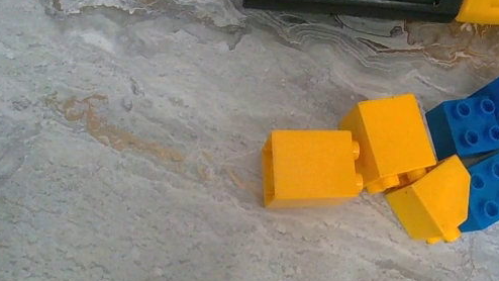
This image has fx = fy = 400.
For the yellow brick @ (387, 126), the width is 3.5 cm.
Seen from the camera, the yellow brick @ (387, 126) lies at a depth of 19.3 cm.
